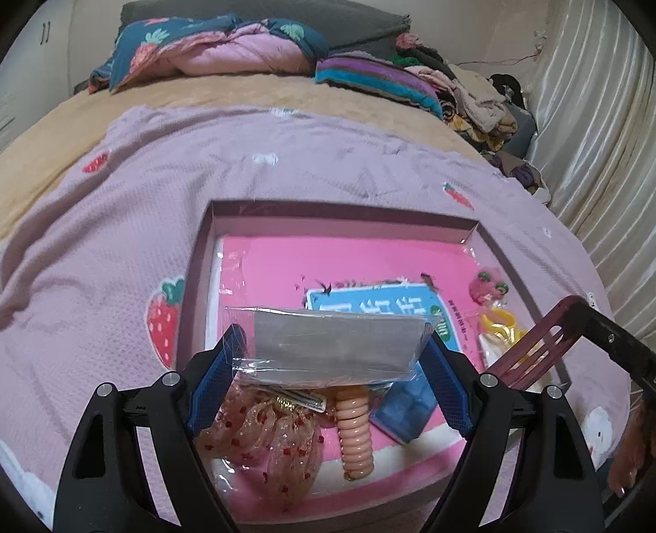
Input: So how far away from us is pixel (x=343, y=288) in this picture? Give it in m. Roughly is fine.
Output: 0.21 m.
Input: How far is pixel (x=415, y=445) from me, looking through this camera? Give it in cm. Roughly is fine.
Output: 13 cm.
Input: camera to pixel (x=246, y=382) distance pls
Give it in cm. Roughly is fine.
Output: 10 cm.
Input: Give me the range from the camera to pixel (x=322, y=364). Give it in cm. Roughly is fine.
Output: 10 cm.
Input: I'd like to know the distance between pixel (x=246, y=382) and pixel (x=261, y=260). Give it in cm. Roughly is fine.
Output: 12 cm.
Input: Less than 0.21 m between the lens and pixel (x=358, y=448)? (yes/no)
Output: Yes.
